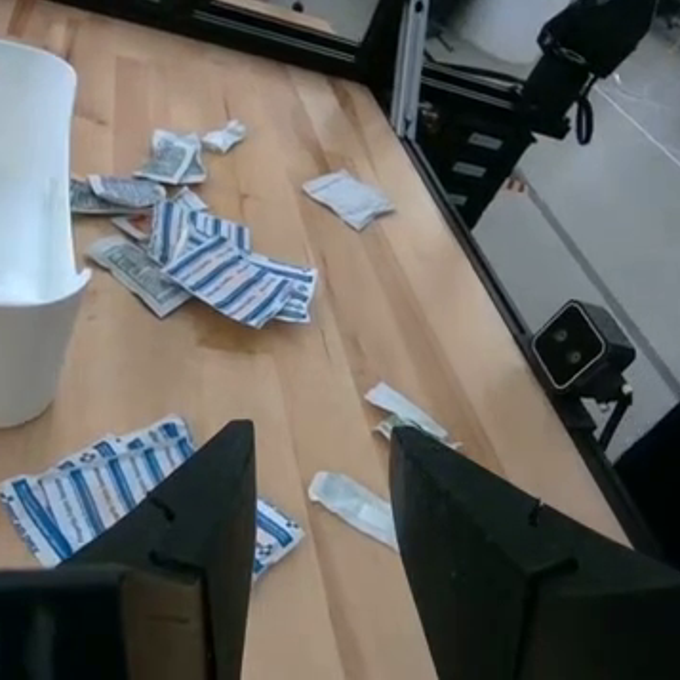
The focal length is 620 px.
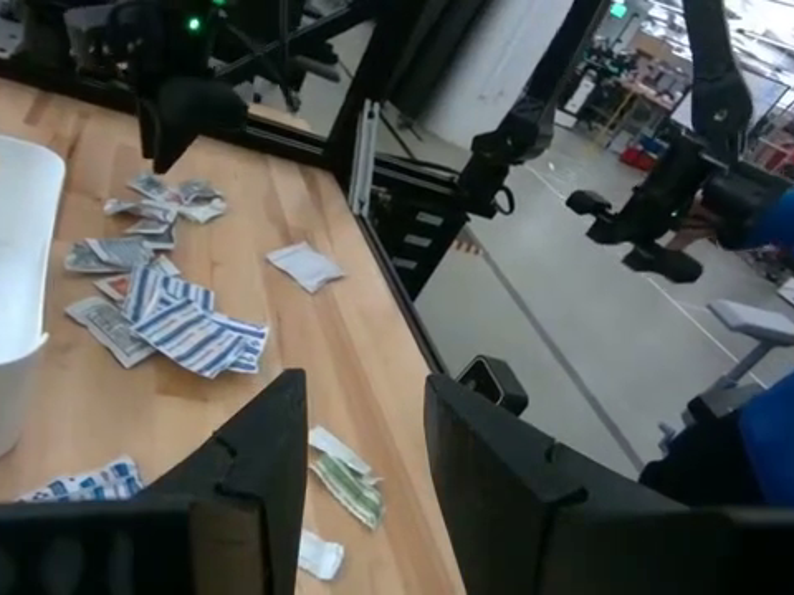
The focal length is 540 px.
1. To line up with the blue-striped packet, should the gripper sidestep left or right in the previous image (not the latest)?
Left.
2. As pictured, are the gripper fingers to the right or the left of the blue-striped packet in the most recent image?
Right.
